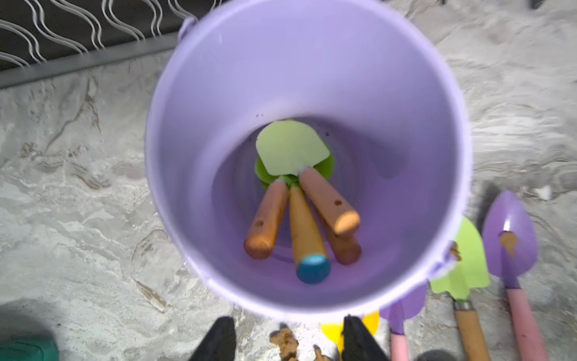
[request] what is distance between the spot at (248, 32) and the spot at (472, 44)
Measure in cm. Digits only.
[reply] 36.3
[request] distance from camera to the spot at (519, 180) in cm? Digits only.
[reply] 35.3
[request] Depth to the spot at (118, 194), please. Measure in cm. Digits only.
[reply] 33.5
[request] I want the depth gap: how far behind the spot at (121, 256) is the spot at (546, 18) in cm? Digits only.
[reply] 7.1
[request] Give an estimate of the distance between the spot at (519, 180) and the spot at (546, 18). Measure in cm. Digits only.
[reply] 24.2
[request] What's the camera's distance to the spot at (472, 44) in cm? Digits only.
[reply] 38.4
